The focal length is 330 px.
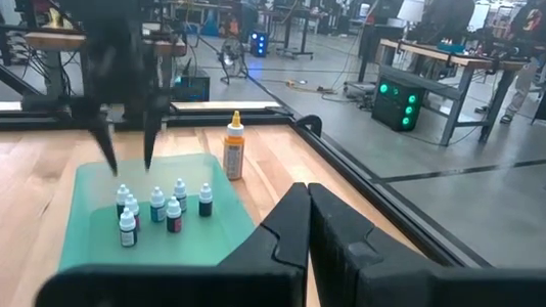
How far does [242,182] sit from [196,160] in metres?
0.111

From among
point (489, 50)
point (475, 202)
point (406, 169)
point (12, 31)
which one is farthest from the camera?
point (489, 50)

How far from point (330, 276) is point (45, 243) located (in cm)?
44.6

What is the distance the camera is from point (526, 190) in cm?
249.5

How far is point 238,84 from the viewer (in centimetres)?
411.6

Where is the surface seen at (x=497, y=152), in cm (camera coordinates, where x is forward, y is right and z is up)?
(313.5, 214.7, 0.6)

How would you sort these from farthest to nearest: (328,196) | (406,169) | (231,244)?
(406,169)
(231,244)
(328,196)

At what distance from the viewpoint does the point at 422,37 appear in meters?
3.211

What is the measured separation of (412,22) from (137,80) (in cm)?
348.4

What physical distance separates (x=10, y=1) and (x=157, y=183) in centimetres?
193.0

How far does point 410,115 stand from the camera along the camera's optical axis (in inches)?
130.63

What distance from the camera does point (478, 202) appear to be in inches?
90.41

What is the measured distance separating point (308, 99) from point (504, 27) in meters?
2.171

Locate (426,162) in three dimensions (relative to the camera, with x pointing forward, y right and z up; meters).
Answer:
(2.812, 1.312, -0.073)

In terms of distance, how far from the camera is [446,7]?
3.087 m

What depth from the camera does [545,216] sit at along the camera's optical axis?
2.195 m

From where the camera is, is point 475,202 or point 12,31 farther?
point 475,202

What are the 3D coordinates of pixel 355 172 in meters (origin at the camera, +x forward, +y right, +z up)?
(0.624, 0.155, -0.035)

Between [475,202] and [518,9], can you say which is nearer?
[475,202]

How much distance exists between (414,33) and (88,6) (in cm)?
349.4

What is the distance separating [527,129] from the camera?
12.684ft

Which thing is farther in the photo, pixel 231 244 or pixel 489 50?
pixel 489 50

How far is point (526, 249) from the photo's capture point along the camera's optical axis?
1.869 meters
